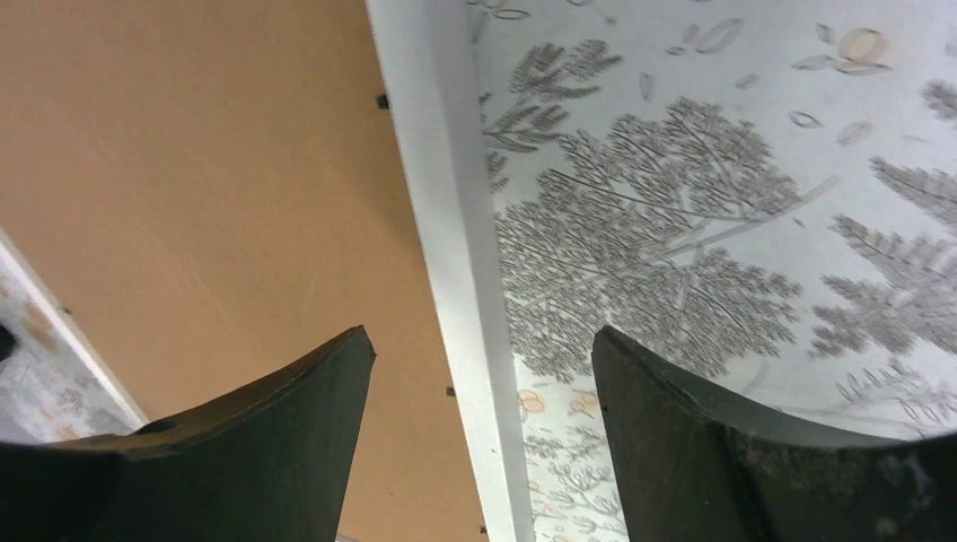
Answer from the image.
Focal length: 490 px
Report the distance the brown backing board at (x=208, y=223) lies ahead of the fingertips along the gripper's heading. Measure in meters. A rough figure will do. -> The approach depth from the fingertips to the brown backing board at (x=208, y=223) is about 0.08 m.
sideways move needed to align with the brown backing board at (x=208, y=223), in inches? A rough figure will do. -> The side-to-side move that centers the gripper on the brown backing board at (x=208, y=223) is 5 in to the left.
